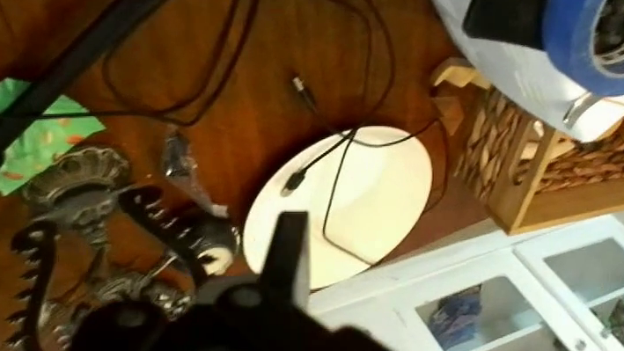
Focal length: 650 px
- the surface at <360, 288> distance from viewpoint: 74.2 in.
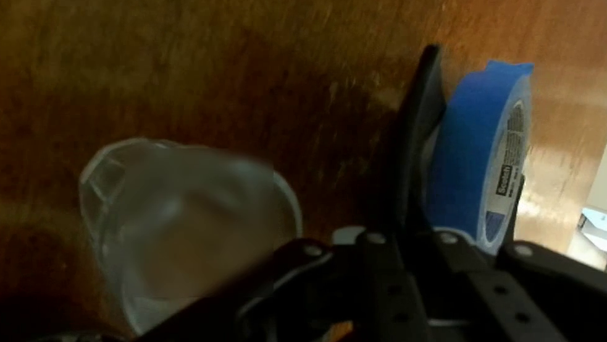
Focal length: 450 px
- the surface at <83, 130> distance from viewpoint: 5.5 in.
